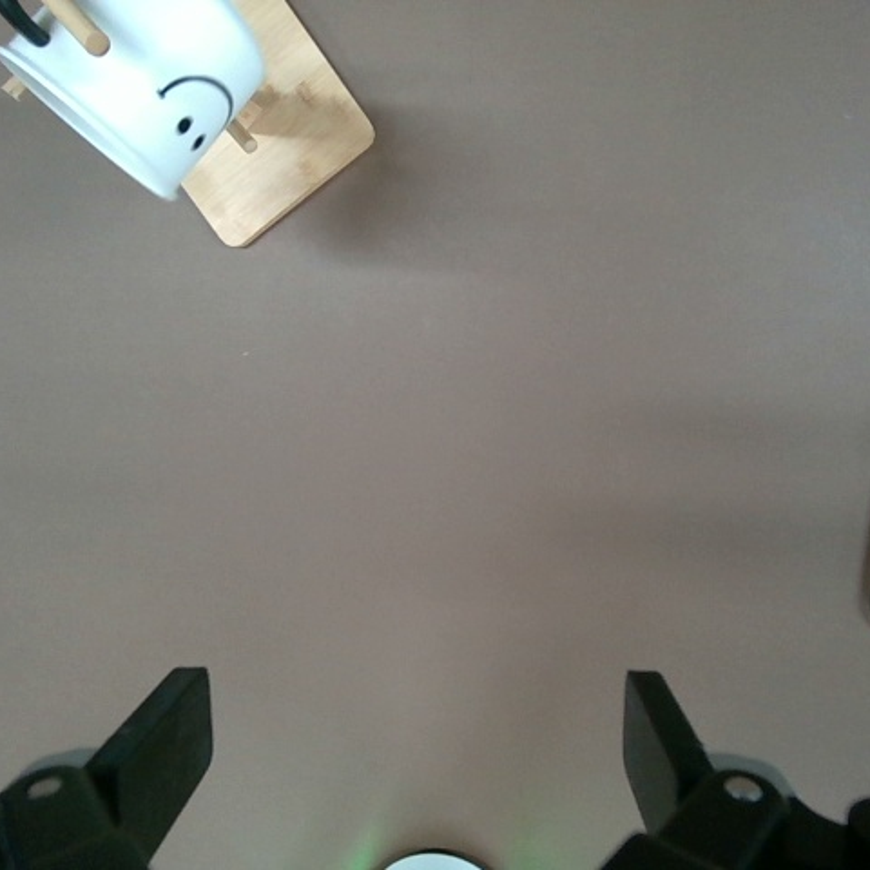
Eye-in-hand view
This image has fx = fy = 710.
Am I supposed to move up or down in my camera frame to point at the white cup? In this camera frame, the fingers aim at the white cup once they move up.
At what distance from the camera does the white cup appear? From where the picture was taken, the white cup is about 31.6 cm away.
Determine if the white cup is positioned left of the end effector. Yes.
